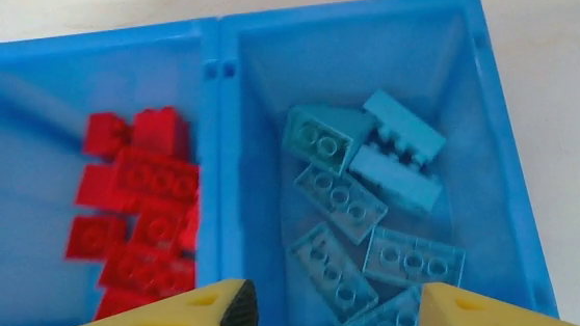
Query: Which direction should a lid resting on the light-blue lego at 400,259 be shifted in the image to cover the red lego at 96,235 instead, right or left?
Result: left
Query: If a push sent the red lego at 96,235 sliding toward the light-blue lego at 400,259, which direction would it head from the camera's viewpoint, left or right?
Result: right
